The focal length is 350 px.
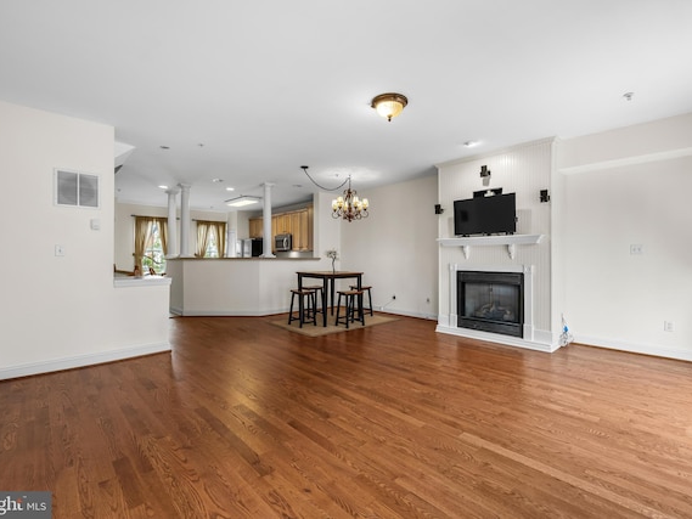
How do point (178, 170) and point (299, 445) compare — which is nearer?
point (299, 445)

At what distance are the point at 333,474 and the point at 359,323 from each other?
412 cm

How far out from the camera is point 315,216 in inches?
311

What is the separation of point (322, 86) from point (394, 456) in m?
2.89

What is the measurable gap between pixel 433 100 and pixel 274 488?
330 cm

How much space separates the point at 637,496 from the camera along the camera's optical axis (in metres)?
1.66

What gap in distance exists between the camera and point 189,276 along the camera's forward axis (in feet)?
22.9

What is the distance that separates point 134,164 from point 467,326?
229 inches

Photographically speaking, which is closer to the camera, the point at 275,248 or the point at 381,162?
the point at 381,162

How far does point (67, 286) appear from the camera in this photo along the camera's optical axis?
3689 millimetres

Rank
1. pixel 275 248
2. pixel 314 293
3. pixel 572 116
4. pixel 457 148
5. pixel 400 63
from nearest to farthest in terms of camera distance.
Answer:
1. pixel 400 63
2. pixel 572 116
3. pixel 457 148
4. pixel 314 293
5. pixel 275 248

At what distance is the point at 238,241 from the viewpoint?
36.8ft

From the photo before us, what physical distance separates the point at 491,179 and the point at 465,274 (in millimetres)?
1412

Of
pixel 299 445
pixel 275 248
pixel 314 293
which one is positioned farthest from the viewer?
pixel 275 248

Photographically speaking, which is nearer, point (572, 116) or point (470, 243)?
point (572, 116)

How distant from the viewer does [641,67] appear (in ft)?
8.88

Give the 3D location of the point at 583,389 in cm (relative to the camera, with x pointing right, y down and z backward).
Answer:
(210, 115, -302)

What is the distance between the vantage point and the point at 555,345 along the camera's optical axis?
4.28m

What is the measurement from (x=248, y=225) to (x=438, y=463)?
394 inches

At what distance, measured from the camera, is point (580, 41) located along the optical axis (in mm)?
2386

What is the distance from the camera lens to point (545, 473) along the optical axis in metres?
1.84

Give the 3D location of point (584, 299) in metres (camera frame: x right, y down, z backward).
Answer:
(3.13, 0.53, -4.48)

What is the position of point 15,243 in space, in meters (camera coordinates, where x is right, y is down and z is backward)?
(-3.15, -0.15, -3.43)
